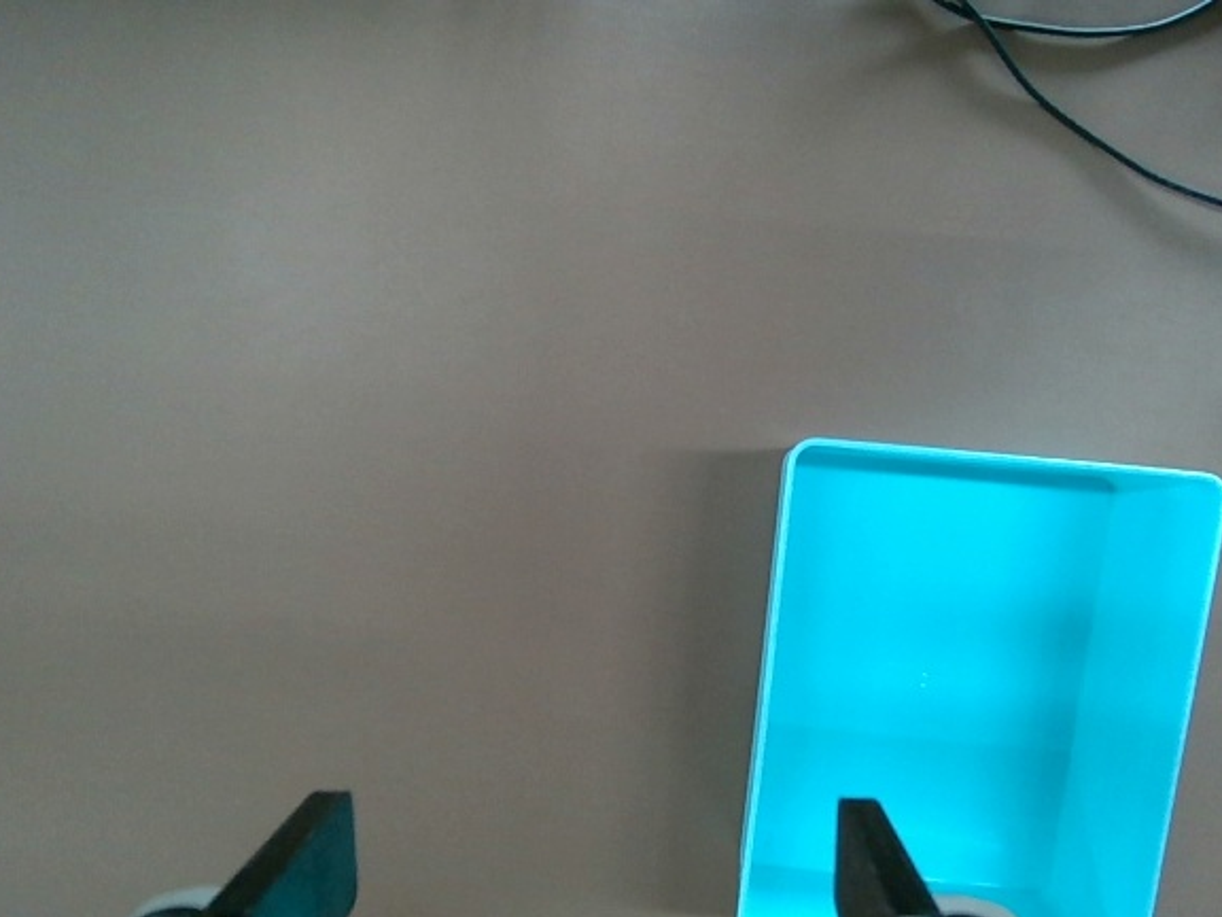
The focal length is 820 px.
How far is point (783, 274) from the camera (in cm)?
53.1
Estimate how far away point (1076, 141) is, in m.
0.514
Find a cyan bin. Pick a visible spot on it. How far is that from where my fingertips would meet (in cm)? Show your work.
Where the fingertips would meet: pixel (602, 811), depth: about 16.4 cm
Cyan bin: pixel (1170, 701), depth: about 47.1 cm
Forward = object depth - fingertip depth = 47.1 - 16.4 = 30.7 cm
Right of the fingertips: about 30.8 cm
Down from the fingertips: about 5.0 cm
Distance = sqrt(forward^2 + right^2 + down^2) = sqrt(30.7^2 + 30.8^2 + 5.0^2) = 43.8 cm
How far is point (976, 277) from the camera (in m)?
0.527
